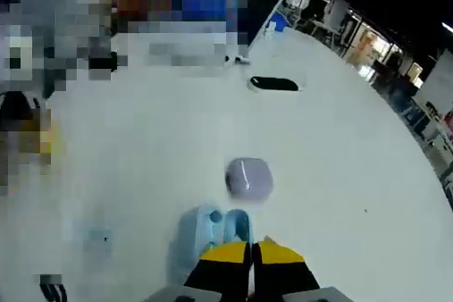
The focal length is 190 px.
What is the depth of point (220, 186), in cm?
20.8
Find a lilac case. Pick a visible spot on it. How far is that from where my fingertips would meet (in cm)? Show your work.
Where the fingertips would meet: at (271, 229), depth ≈ 12.8 cm
Lilac case: at (248, 177), depth ≈ 20.3 cm
Ahead = object depth - fingertip depth = 20.3 - 12.8 = 7.5 cm
Right of the fingertips ≈ -1.8 cm
Down from the fingertips ≈ -2.9 cm
Straight-line distance = sqrt(ahead^2 + right^2 + down^2) = sqrt(7.5^2 + (-1.8)^2 + (-2.9)^2) = 8.2 cm
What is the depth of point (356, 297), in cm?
15.7
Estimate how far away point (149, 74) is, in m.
0.302
